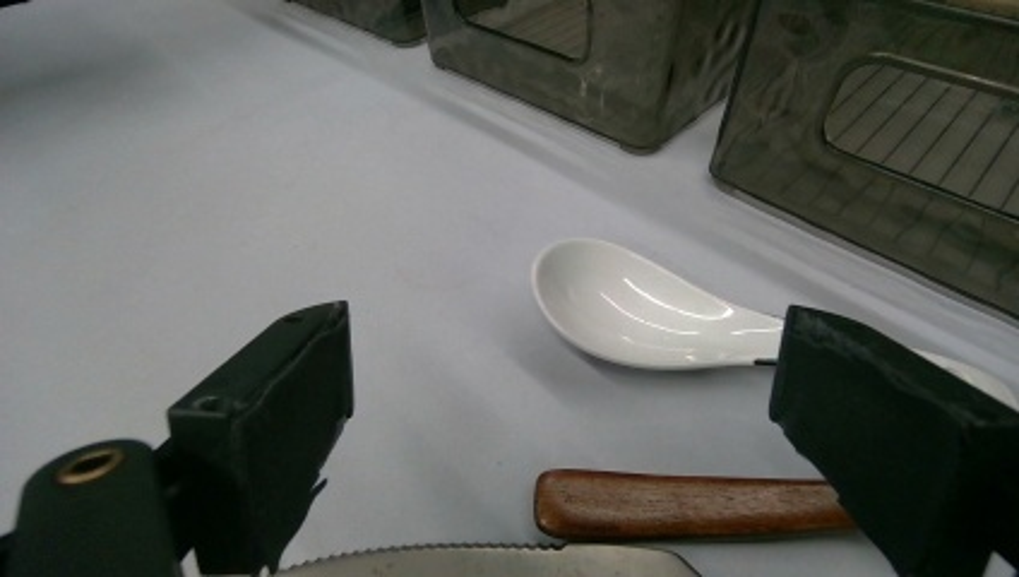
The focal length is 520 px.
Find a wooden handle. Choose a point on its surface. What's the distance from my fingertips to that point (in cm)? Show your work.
Where the fingertips would meet: at (550, 319), depth ≈ 11.2 cm
Wooden handle: at (690, 506), depth ≈ 12.3 cm
Forward = object depth - fingertip depth = 12.3 - 11.2 = 1.1 cm
Right of the fingertips ≈ 3.4 cm
Down from the fingertips ≈ 4.5 cm
Total distance = √(forward² + right² + down²) = √(1.1² + 3.4² + 4.5²) = 5.7 cm
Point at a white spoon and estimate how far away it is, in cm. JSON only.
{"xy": [638, 313], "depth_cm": 16.0}
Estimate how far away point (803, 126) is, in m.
0.169
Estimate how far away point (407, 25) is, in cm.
30.6
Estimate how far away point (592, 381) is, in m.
0.154
